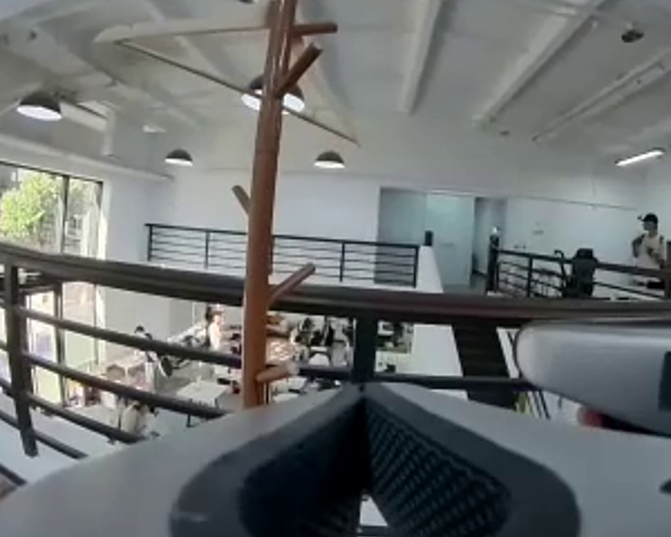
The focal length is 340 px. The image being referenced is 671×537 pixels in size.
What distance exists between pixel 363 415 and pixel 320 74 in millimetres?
5229

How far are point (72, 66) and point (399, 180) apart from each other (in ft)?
18.302

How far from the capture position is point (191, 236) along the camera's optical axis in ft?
21.220

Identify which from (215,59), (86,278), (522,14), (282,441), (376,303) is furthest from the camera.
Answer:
(215,59)

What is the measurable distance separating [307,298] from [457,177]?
19.105 ft

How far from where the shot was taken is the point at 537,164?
567.9cm

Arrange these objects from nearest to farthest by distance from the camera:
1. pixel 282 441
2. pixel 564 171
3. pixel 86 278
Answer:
1. pixel 282 441
2. pixel 86 278
3. pixel 564 171

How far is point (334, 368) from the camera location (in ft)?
2.967

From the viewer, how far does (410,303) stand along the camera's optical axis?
847 millimetres

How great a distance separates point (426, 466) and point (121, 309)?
23.632 ft

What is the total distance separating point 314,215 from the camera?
20.842 ft

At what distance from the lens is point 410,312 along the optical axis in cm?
84.4

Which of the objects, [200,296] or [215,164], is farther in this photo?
[215,164]

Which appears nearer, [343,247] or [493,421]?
[493,421]

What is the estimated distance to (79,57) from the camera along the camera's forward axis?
129.73 inches

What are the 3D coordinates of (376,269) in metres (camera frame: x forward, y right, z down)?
(6.288, 0.770, 0.027)

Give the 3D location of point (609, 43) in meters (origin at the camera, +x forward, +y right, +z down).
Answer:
(2.623, 3.114, -2.462)

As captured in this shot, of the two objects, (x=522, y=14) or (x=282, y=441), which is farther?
(x=522, y=14)

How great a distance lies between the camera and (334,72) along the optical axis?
4.531 meters

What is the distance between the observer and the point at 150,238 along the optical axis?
6.552m

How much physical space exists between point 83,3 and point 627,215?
30.088ft

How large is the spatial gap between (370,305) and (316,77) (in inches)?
183.88

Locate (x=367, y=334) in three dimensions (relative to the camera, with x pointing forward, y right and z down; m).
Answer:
(0.878, 0.083, 0.173)
